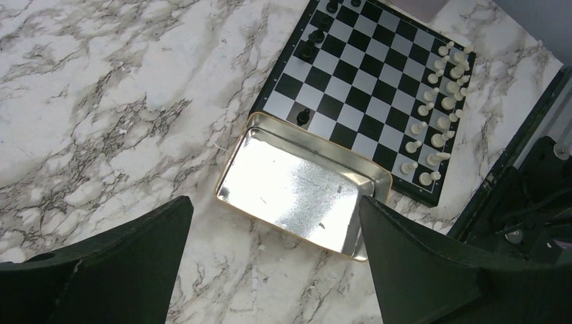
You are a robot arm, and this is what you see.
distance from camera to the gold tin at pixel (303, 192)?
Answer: ~379 mm
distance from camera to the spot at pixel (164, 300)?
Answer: ~116 mm
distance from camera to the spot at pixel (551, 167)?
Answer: ~419 mm
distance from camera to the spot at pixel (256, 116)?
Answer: ~349 mm
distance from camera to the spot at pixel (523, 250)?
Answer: ~413 mm
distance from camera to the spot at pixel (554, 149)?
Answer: ~472 mm
